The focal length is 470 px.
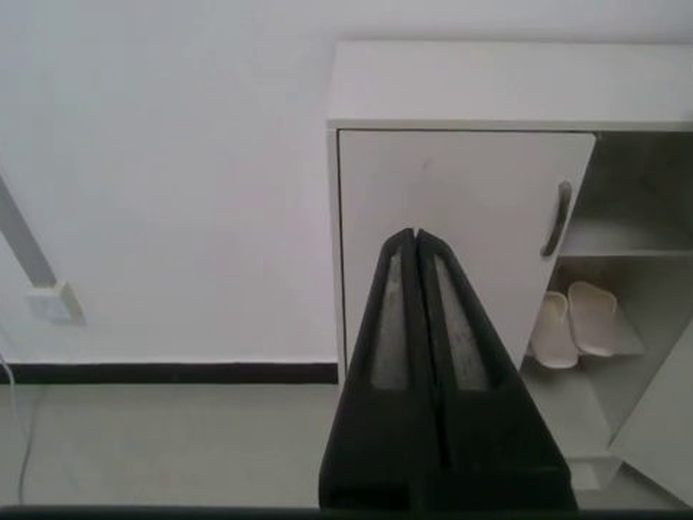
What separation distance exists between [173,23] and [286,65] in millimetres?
148

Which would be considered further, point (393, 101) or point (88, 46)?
point (88, 46)

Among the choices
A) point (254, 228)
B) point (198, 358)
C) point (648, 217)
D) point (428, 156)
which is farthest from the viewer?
point (198, 358)

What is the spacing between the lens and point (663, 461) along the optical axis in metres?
0.718

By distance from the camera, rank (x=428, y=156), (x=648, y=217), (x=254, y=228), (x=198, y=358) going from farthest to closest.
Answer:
(x=198, y=358) → (x=254, y=228) → (x=648, y=217) → (x=428, y=156)

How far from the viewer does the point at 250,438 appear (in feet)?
3.226

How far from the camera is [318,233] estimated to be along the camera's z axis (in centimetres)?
82.1

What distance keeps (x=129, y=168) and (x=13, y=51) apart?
19.5 centimetres

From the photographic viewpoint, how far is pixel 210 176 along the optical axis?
76.1cm

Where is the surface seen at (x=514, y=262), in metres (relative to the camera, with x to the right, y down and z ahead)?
(0.181, 0.002, 0.500)

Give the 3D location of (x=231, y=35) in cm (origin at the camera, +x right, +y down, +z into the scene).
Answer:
(-14.9, -29.3, 63.2)

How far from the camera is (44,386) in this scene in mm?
1102

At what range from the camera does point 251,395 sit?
3.472ft

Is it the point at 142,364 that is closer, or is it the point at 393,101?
the point at 393,101

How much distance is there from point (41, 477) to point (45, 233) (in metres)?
0.487

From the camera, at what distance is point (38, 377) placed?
1.088 m

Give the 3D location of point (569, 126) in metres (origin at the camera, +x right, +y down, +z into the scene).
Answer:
(0.196, -0.118, 0.406)

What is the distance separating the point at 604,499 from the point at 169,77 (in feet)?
3.393

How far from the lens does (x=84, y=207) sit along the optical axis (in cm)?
80.4

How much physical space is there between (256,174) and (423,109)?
393 millimetres

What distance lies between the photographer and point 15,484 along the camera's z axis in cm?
94.2

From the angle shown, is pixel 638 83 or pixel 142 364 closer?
pixel 638 83

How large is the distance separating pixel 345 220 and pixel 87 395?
902 millimetres
